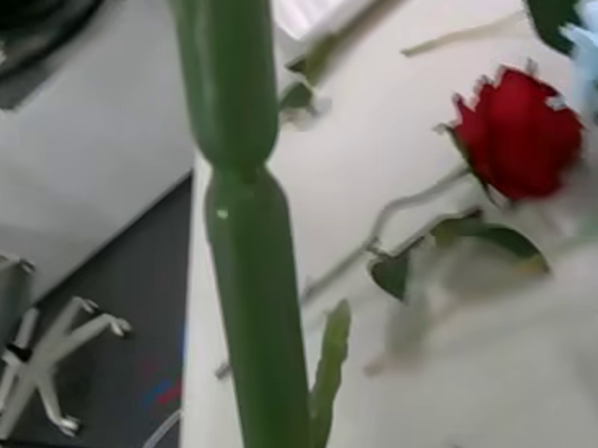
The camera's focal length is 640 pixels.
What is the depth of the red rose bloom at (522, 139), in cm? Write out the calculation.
Real span ~ 7.3 cm
Edges: (490, 82), (553, 193)
Span in the image = sqrt((553 - 490)**2 + (193 - 82)**2) = 128 px
Depth = focal length * real span / span in the image = 640 * 7.3 / 128 = 36.5 cm
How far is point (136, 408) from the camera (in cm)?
203.1
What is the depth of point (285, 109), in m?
0.698
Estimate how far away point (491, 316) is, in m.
0.353
